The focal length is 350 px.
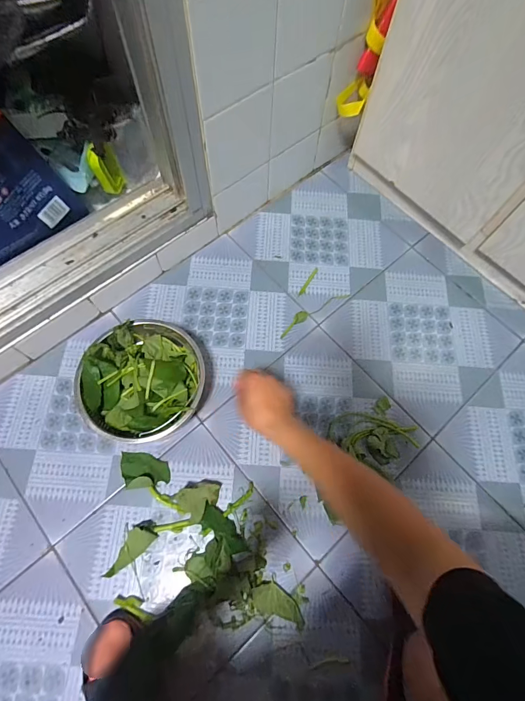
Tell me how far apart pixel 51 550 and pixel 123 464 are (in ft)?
0.53

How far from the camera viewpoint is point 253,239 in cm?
78.6

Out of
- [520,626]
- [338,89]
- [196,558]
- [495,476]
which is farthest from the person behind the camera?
[338,89]

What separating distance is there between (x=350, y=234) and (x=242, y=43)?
40.2 cm

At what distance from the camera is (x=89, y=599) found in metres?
0.54

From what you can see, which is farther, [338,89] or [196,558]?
[338,89]

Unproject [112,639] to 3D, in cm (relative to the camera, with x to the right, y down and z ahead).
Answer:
(-21.2, 40.9, 49.8)

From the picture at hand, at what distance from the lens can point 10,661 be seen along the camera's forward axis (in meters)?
0.51

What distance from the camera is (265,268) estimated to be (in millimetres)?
761

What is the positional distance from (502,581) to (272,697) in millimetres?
399

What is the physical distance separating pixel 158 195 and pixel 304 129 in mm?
400

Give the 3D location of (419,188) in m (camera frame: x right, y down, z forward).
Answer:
(0.329, -0.340, 0.738)

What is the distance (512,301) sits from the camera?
74.4 centimetres

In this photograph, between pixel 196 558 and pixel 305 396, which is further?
pixel 305 396

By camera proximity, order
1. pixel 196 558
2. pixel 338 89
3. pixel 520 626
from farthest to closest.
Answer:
pixel 338 89, pixel 196 558, pixel 520 626

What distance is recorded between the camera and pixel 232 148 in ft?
2.16

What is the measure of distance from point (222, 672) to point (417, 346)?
0.63 metres

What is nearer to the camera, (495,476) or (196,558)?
(196,558)

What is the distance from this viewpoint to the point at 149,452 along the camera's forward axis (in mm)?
617

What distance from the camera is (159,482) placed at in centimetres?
60.1

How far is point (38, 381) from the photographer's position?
65.4cm

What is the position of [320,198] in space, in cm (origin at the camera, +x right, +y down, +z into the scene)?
(13.7, -35.9, 83.2)

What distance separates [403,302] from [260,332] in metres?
0.31
